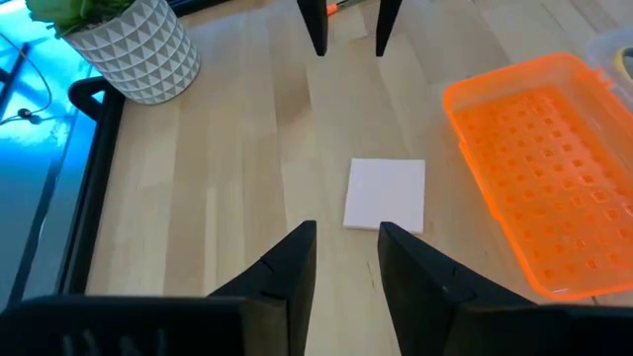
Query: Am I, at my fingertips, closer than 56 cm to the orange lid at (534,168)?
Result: Yes
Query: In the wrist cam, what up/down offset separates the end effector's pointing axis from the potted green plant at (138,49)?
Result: A correction of 7.5 cm up.
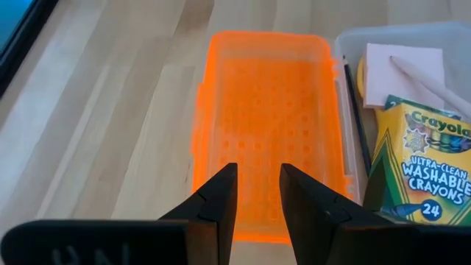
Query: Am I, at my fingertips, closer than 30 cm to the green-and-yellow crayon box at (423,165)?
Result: Yes
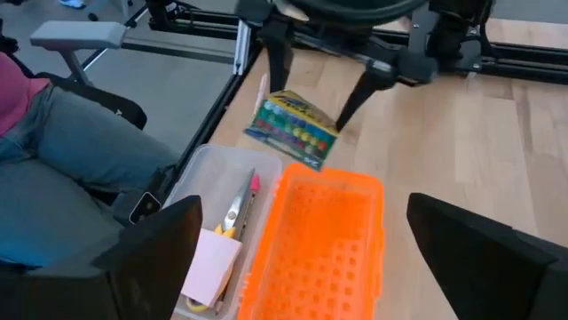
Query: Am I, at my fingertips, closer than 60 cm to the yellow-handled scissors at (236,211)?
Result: Yes
